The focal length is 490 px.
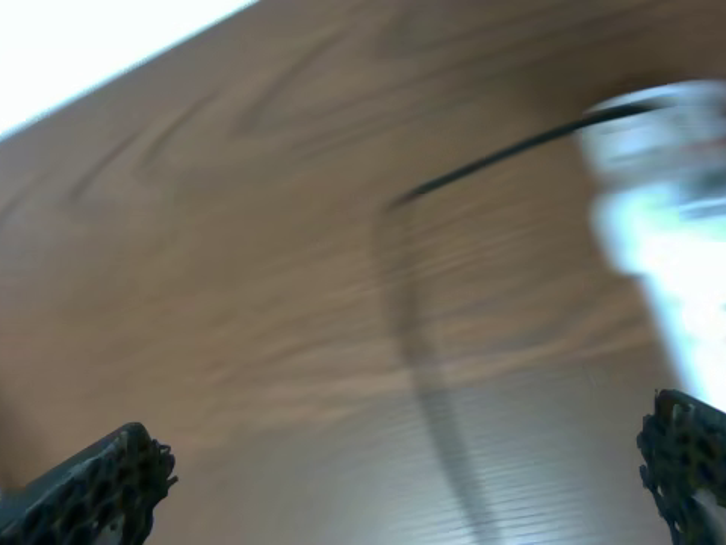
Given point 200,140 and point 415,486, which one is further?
point 200,140

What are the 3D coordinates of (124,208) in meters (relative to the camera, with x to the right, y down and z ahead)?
(-0.212, -0.057, 0.445)

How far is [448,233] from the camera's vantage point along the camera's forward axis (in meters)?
0.338

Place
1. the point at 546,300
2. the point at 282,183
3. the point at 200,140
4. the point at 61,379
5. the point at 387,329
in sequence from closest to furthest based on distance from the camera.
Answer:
1. the point at 546,300
2. the point at 387,329
3. the point at 282,183
4. the point at 200,140
5. the point at 61,379

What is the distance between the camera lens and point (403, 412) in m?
0.337

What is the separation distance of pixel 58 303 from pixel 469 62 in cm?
41.5

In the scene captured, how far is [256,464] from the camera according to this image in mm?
373

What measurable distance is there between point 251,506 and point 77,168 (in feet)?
1.129

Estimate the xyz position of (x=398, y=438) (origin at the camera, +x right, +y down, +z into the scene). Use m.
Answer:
(0.025, 0.113, 0.336)

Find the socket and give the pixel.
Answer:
(723,259)

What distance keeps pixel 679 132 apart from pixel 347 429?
0.282m

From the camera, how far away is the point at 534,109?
32.6 cm

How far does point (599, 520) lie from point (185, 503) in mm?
303

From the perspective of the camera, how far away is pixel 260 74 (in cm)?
40.8

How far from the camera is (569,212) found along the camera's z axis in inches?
12.26

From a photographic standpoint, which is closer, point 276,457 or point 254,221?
point 276,457

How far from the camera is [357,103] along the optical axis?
0.373 m

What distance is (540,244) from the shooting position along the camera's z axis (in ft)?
1.035
